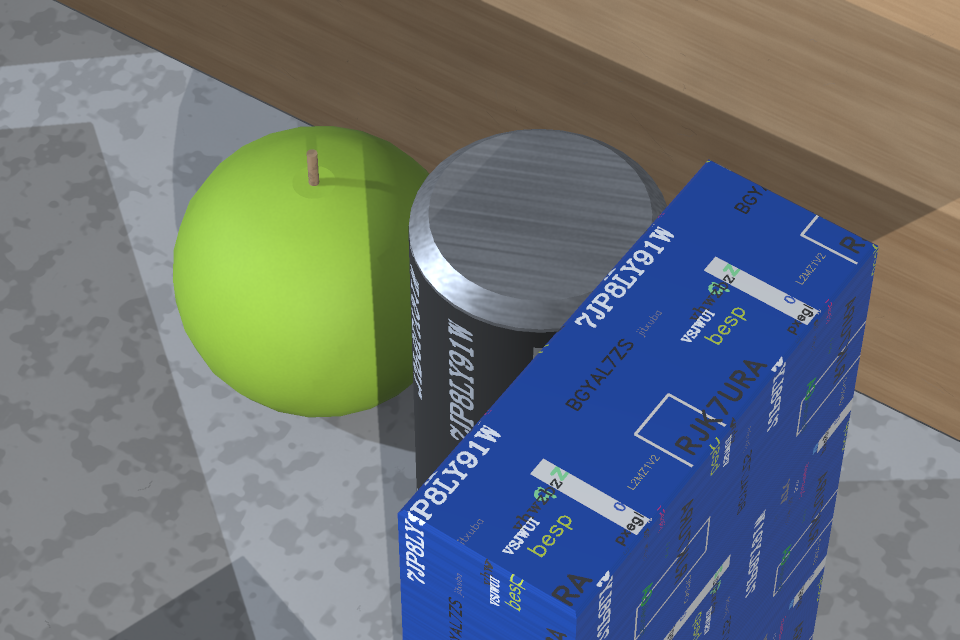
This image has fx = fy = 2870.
The surface at (838, 604): less than 20 inches from camera?
1: Yes
2: No

2

How far is the surface at (585, 276) from where the picture was taken?
1: 22 inches
2: 106 inches
3: 230 inches
4: 49 inches

1

If I'm looking through this camera, how far away is the surface at (379, 348)?
1: 53 inches
2: 26 inches
3: 19 inches
4: 37 inches

2

What depth does the camera see the surface at (66, 224) at?
1: 15 inches
2: 7 inches
3: 30 inches
4: 4 inches

3

Distance, the surface at (226, 379) to the surface at (66, 224)?
1: 11 inches
2: 6 inches
3: 19 inches
4: 3 inches

4

between the surface at (226, 379) and the surface at (490, 300) which is further from camera
1: the surface at (226, 379)
2: the surface at (490, 300)

1

the depth at the surface at (528, 322)?
1: 11 inches
2: 22 inches
3: 46 inches

2

